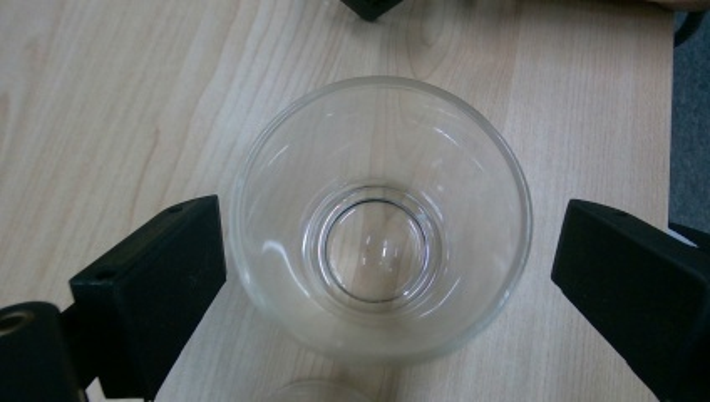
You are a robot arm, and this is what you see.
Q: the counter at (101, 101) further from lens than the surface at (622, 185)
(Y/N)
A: Y
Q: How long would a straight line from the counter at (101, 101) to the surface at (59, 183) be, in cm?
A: 4.9 cm
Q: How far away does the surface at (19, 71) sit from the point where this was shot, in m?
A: 0.205 m
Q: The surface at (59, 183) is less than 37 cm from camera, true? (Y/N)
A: Y
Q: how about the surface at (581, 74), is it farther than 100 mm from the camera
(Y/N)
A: Y
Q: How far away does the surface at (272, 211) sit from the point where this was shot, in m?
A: 0.176 m
